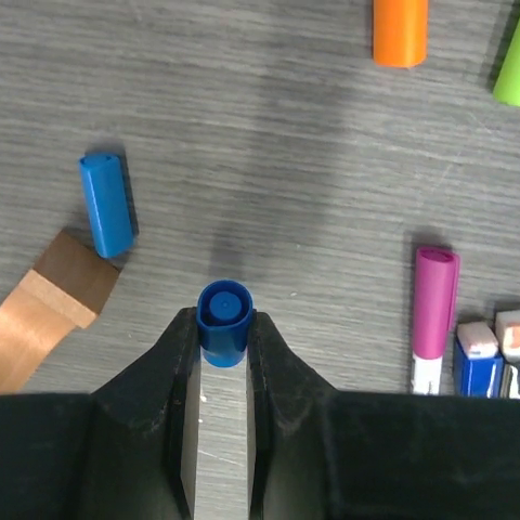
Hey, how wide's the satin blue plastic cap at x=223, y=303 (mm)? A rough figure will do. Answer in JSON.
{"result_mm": 15}
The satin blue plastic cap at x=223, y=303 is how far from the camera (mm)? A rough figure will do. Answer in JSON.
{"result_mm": 129}
